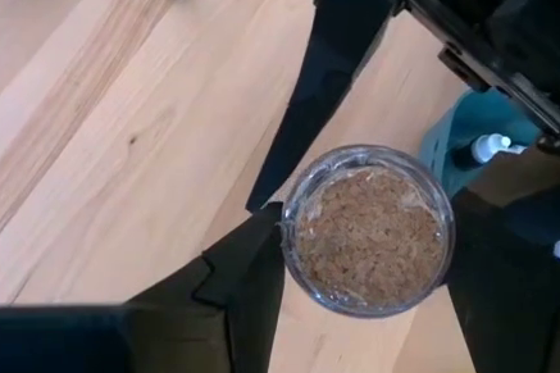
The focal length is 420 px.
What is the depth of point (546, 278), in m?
0.066
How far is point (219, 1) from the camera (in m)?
0.280
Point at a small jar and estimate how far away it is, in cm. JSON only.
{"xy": [368, 219], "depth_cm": 8.6}
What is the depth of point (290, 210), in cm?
9.0
